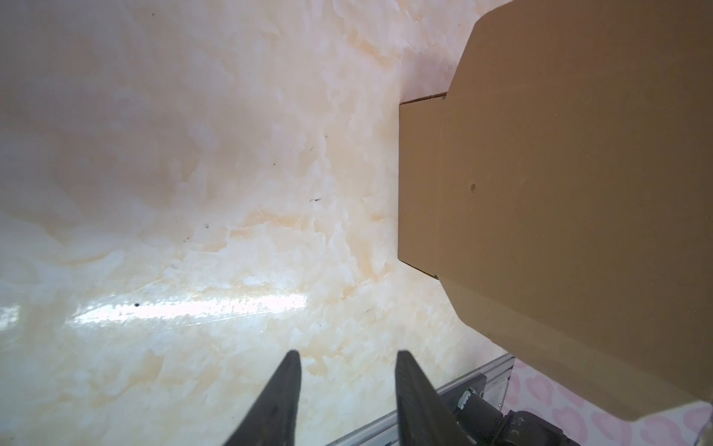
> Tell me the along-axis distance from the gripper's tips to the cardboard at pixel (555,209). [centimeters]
Roughly 6.1 cm
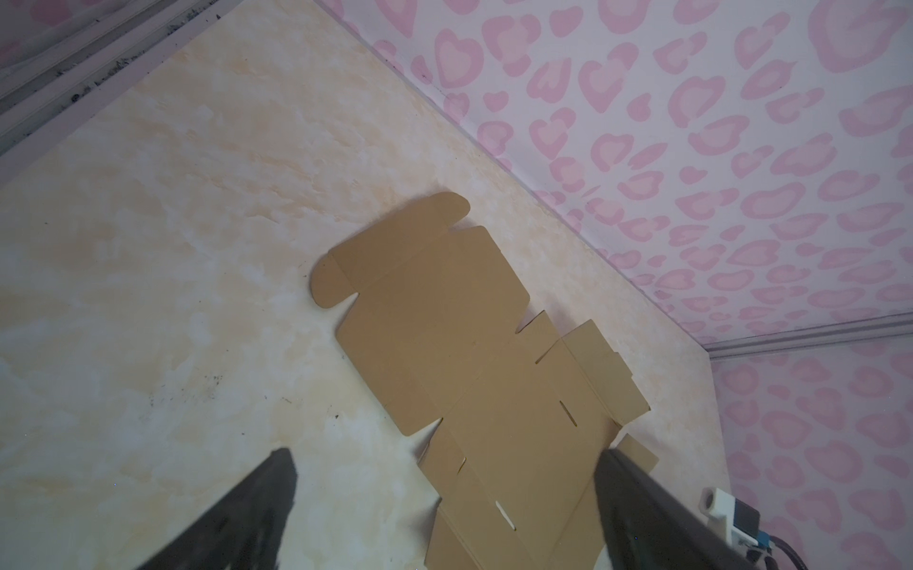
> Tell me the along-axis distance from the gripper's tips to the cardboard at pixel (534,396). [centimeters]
Roughly 24.8 cm
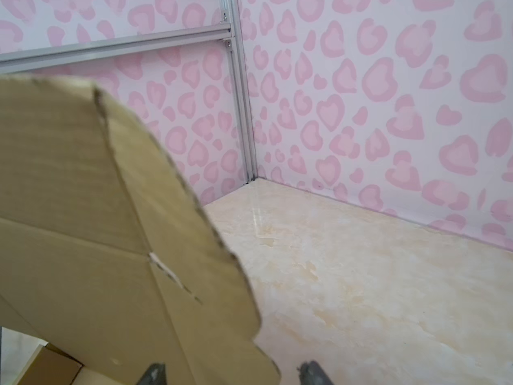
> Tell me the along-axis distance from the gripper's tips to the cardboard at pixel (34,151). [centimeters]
Roughly 0.9 cm
